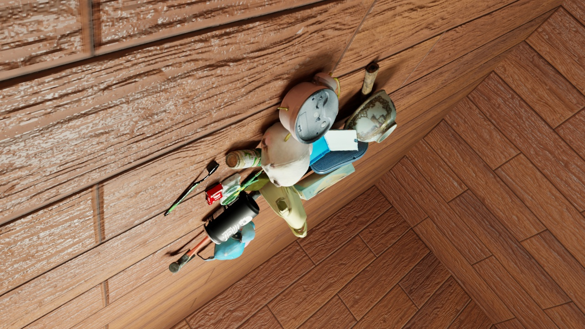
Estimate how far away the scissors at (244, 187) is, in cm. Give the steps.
Edges: (222, 204), (262, 171)
Actual size parallel to the image plane ≈ 12.5 cm
Size in pixels = √((262 − 222)² + (204 − 171)²) = 52 px
Focal length ≈ 420 px
Distance from the camera = focal length × actual size / size in pixels = 420 × 12.5 / 52 = 101.0 cm
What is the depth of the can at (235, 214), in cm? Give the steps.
Edges: (209, 237), (254, 199)
Actual size parallel to the image plane ≈ 16.0 cm
Size in pixels = √((254 − 209)² + (237 − 199)²) = 59 px
Distance from the camera = focal length × actual size / size in pixels = 420 × 16.0 / 59 = 113.9 cm
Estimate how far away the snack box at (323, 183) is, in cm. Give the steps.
Edges: (299, 195), (351, 163)
Actual size parallel to the image plane ≈ 20.4 cm
Size in pixels = √((351 − 299)² + (195 − 163)²) = 61 px
Distance from the camera = focal length × actual size / size in pixels = 420 × 20.4 / 61 = 140.5 cm
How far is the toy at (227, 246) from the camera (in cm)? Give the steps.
Edges: (202, 259), (254, 224)
Actual size parallel to the image plane ≈ 21.5 cm
Size in pixels = √((254 − 202)² + (259 − 224)²) = 63 px
Distance from the camera = focal length × actual size / size in pixels = 420 × 21.5 / 63 = 143.3 cm
